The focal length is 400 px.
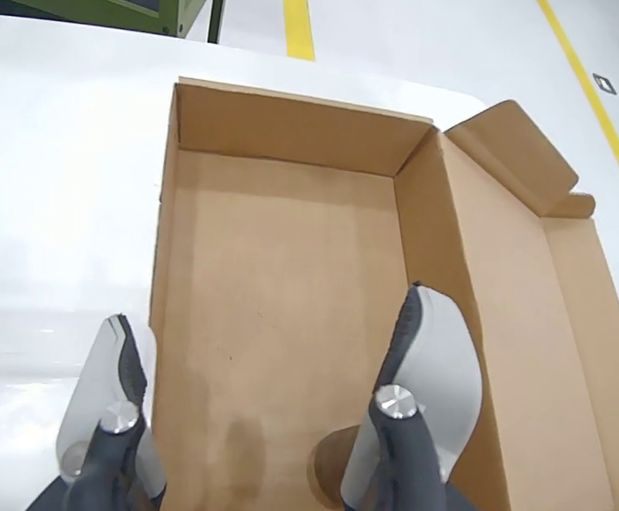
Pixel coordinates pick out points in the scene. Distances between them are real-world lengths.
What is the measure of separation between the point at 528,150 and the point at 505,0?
2.249 meters

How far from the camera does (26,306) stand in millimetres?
258

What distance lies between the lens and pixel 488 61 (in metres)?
1.802

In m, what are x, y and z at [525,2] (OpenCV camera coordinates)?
(1.105, -1.300, 2.223)

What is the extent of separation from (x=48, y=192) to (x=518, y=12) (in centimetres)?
248.5

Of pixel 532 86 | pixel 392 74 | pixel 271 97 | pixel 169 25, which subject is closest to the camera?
pixel 271 97

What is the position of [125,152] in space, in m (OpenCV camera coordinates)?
(-0.158, -0.088, 0.339)

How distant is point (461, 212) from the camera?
321 millimetres

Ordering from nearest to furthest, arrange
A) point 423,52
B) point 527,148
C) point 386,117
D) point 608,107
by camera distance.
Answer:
point 386,117 < point 527,148 < point 423,52 < point 608,107

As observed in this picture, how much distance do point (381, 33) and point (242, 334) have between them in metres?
1.659

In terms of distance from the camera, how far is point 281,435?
0.864 feet

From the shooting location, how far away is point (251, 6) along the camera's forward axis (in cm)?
149.0

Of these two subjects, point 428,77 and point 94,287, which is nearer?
point 94,287

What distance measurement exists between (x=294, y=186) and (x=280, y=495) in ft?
0.823

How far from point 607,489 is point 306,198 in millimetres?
377

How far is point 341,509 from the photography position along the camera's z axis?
9.92 inches

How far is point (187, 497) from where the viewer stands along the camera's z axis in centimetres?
22.9

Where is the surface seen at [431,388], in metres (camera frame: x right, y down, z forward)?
(0.029, 0.031, 0.093)

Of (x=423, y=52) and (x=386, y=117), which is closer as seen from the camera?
(x=386, y=117)

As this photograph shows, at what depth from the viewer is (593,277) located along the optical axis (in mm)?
445

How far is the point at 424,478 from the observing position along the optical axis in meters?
0.071

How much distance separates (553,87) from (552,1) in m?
0.848

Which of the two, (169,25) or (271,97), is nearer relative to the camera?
(271,97)
